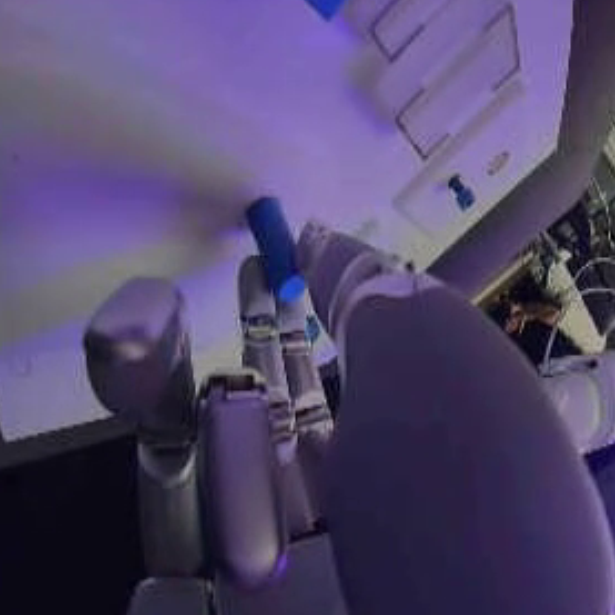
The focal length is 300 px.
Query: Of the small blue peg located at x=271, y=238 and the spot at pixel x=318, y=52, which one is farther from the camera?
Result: Farther: the small blue peg located at x=271, y=238
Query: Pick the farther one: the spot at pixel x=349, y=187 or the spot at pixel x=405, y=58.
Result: The spot at pixel x=349, y=187 is the more distant one.
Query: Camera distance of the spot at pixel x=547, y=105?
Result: 17.1 cm.
